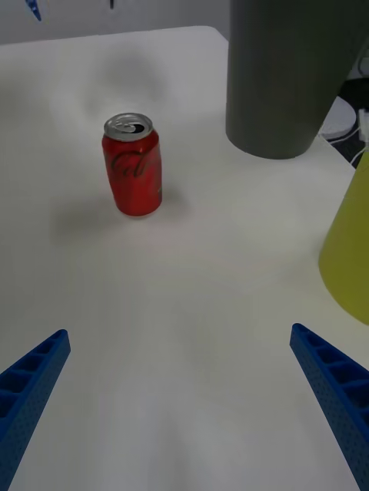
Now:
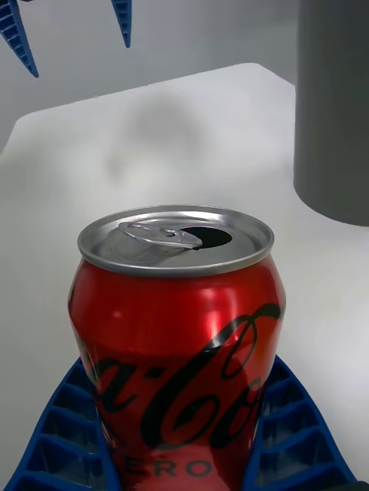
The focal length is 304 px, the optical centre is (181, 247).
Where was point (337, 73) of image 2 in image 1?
[248, 47]
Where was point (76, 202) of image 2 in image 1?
[62, 124]
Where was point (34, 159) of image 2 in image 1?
[18, 87]
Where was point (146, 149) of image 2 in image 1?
[117, 89]
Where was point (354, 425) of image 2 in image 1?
[235, 248]
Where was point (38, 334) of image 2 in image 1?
[48, 205]
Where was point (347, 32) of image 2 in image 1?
[252, 23]
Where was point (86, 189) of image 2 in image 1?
[69, 115]
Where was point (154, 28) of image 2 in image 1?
out of view
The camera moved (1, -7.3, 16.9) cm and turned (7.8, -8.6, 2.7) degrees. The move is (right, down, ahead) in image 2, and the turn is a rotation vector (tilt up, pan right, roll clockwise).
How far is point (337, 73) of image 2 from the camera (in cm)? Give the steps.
Same point in image 1: (248, 47)
Lens distortion: too large to triangulate
Depth: about 24.9 cm
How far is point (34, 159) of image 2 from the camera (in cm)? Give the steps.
Same point in image 1: (18, 87)
Lens distortion: too large to triangulate
Depth: about 53.6 cm
